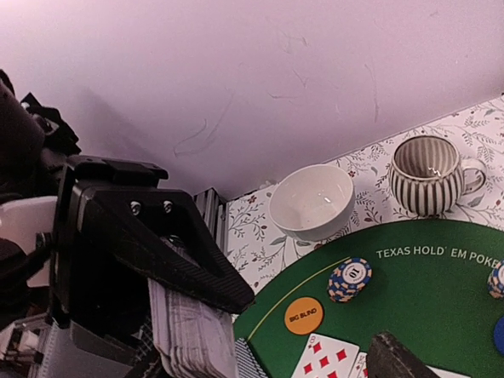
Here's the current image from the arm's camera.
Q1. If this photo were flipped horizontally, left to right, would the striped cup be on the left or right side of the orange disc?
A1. Left.

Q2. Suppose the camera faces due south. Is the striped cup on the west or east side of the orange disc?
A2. West.

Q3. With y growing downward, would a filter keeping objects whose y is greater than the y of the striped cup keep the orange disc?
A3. Yes.

